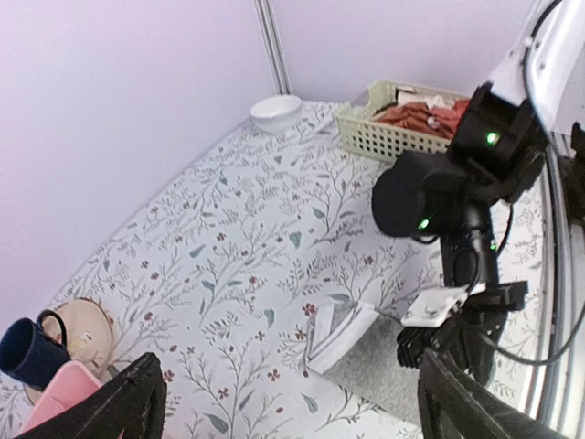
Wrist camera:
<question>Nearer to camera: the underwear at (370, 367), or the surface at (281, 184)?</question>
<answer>the underwear at (370, 367)</answer>
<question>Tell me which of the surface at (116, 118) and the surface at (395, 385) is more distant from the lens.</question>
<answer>the surface at (116, 118)</answer>
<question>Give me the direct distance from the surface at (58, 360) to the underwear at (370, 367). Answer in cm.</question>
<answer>41 cm</answer>
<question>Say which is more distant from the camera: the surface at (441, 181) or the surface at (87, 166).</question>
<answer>the surface at (87, 166)</answer>
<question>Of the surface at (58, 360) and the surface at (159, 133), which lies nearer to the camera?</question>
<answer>the surface at (58, 360)</answer>
